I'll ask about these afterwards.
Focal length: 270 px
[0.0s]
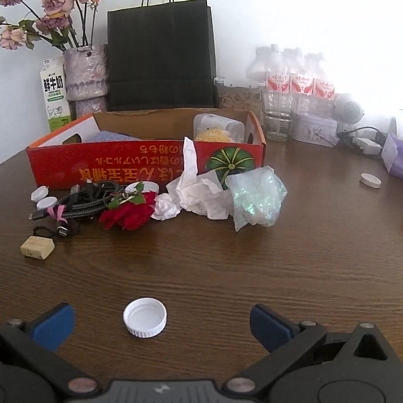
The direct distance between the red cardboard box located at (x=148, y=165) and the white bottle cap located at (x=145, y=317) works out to one hundred ninety-nine millimetres.
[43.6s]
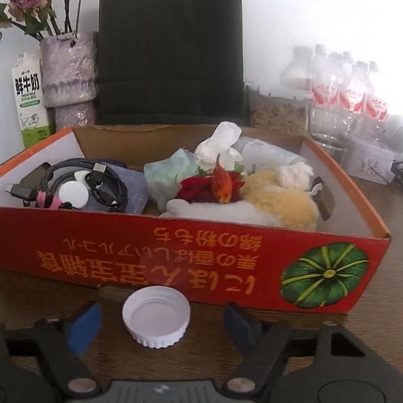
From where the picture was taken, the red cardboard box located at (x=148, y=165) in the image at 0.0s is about three hundred twenty-five millimetres away.
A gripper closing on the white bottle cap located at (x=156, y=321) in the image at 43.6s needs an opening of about forty-one millimetres.
